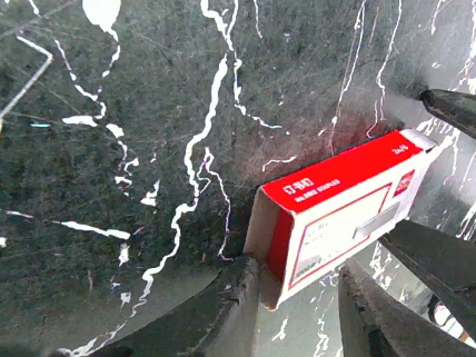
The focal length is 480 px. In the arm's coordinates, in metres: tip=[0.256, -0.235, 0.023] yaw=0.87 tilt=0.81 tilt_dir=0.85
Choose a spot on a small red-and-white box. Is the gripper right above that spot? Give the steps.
Small red-and-white box: at (337, 204)
Going straight down, the gripper lands at: (296, 263)
Offset right in the image ≈ 0.015 m
Offset up in the image ≈ 0.016 m
Image right, in the arm's axes = (cos(yaw), sin(yaw)) = (cos(0.87), sin(0.87)) = (0.645, 0.764)
Image up, in the arm's axes = (-sin(yaw), cos(yaw)) = (-0.764, 0.645)
Move = offset right * image right + offset up * image up = 0.015 * (0.645, 0.764) + 0.016 * (-0.764, 0.645) = (-0.003, 0.022) m
Target = tip + move = (0.256, -0.235) + (-0.003, 0.022) = (0.253, -0.213) m
Distance to move = sqrt((-0.003)^2 + 0.022^2) = 0.022 m
Lined up (within 0.02 m)? 0.022 >= 0.02, so no
